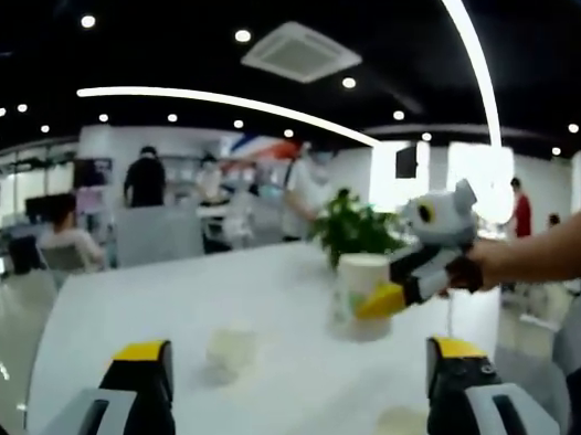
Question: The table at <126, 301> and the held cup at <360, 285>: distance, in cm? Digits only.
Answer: 71.5

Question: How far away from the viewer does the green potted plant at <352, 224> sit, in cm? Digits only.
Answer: 77.5

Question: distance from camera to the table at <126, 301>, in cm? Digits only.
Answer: 57.5

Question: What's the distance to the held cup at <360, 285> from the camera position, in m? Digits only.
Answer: 0.216

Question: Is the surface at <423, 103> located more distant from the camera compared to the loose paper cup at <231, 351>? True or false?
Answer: true

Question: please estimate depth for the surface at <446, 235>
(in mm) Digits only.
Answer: 220

